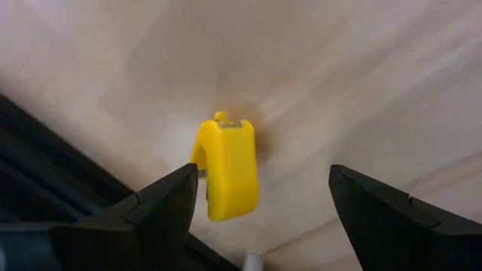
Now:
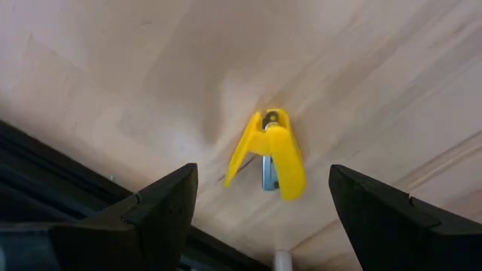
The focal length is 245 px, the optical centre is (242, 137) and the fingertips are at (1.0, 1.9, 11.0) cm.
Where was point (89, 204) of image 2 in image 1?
[67, 181]
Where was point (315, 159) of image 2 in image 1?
[294, 164]
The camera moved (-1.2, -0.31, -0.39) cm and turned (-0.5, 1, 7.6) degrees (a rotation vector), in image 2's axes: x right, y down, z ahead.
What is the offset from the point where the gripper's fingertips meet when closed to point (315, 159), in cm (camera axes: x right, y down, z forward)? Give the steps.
In image 1: (294, 164)
Lens distortion: small
Without the rotation = (294, 164) rotated by (0.5, -1, -7.6) degrees = (292, 155)
Parallax in x = 292 − 315 = -23 px
Pixels from centre = 292 − 242 = 50 px
Depth = (focal length × move right − pixels from centre × move ahead) ÷ parallax = (245 × (-1.2) − 50 × (-0.39)) ÷ (-23) = (-294 − (-19.5)) ÷ (-23) = -274.5 ÷ (-23) = 11.9 cm
Right of the camera = (x − centre x) × depth ÷ focal length = (315 − 242) × 11.9 ÷ 245 = 3.5 cm
Down from the camera = (y − centre y) × depth ÷ focal length = (159 − 137) × 11.9 ÷ 245 = 1.1 cm
Offset = (right, down, depth) − fingertips = (3.5, 1.1, 11.9) − (1.0, 1.9, 11.0) = (2.5, -0.8, 0.9) cm
Between the fingers? maybe
